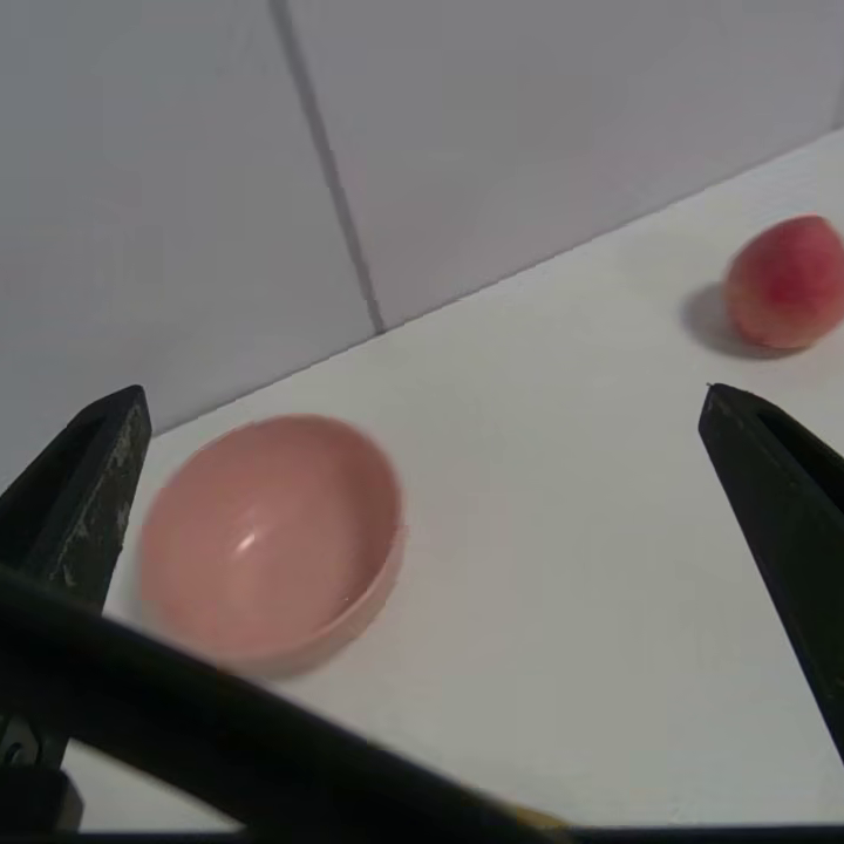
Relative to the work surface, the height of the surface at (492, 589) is 0 inches.
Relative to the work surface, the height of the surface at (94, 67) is 10 inches.
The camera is 15 inches above the work surface.
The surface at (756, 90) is 3 inches above the work surface.
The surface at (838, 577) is 12 inches above the work surface.
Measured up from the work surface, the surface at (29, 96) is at 10 inches.
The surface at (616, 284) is 0 inches above the work surface.
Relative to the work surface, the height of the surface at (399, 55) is 8 inches.
